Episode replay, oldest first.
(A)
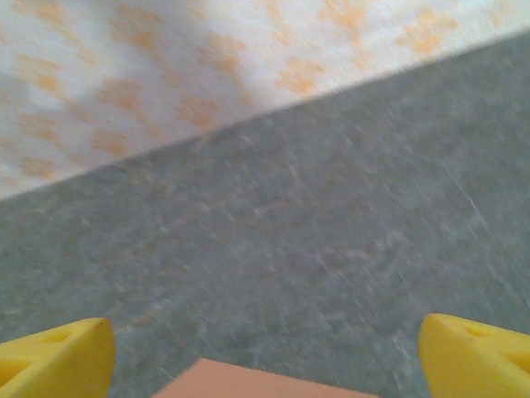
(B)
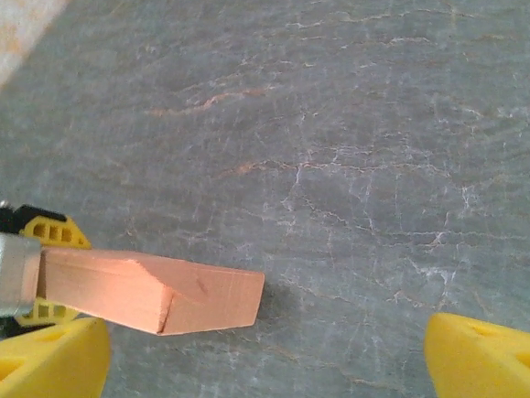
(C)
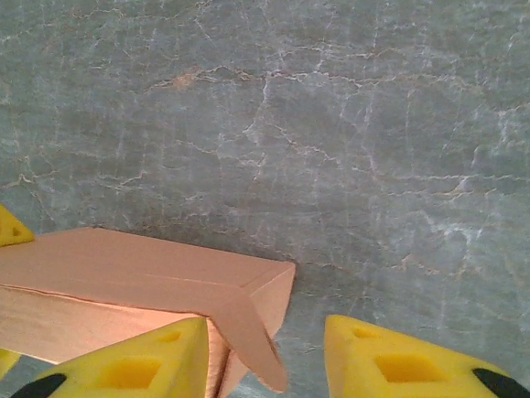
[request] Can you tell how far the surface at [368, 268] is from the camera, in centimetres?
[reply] Around 22.1 centimeters
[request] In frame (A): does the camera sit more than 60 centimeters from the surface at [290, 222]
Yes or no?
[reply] No
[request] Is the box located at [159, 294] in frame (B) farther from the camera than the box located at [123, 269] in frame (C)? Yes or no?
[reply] Yes
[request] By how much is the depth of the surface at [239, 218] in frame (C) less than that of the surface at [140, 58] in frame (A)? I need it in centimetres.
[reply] 16.6 centimeters
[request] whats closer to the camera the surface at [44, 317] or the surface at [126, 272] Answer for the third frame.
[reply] The surface at [44, 317]
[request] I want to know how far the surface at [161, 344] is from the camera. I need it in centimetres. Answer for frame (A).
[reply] Around 34.3 centimeters
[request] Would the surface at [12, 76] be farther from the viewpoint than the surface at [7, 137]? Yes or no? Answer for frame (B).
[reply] Yes
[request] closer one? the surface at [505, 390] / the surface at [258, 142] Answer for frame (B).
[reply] The surface at [505, 390]
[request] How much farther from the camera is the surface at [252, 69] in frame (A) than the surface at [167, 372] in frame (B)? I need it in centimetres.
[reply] 9.8 centimeters
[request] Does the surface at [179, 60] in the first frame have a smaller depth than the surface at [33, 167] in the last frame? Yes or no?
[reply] No
